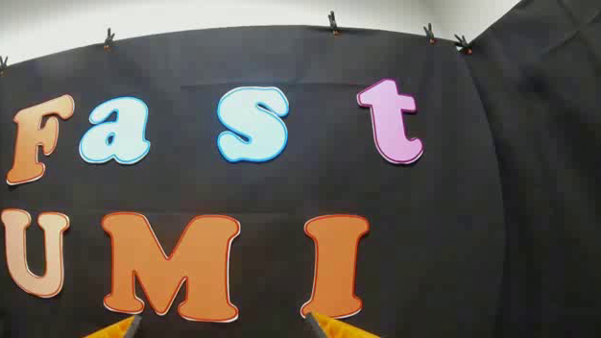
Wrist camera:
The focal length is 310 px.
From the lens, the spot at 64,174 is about 68.7 centimetres away.
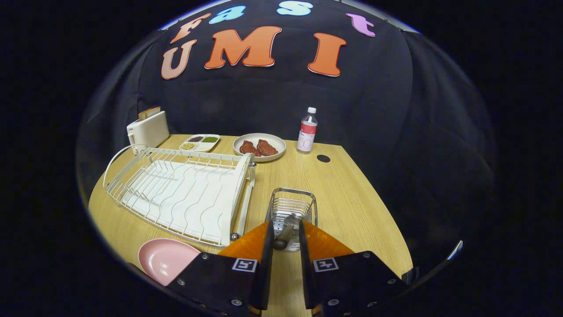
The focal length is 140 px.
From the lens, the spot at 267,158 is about 43.6 centimetres away.
